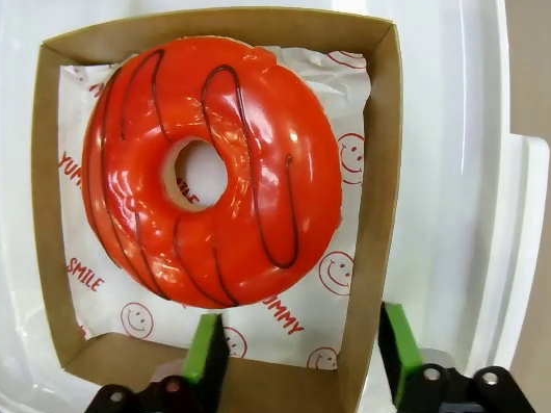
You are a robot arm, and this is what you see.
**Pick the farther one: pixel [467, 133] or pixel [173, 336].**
Pixel [173, 336] sits farther back.

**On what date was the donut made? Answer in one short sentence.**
I can't tell from the photo when it was made.

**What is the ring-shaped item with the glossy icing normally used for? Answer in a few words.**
Eating as a sweet treat

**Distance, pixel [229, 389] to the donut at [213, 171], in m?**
My estimate is 0.091 m.

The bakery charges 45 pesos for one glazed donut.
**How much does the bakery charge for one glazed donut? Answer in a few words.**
45 pesos

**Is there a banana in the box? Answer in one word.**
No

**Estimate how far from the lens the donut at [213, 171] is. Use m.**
I'd estimate 0.144 m.

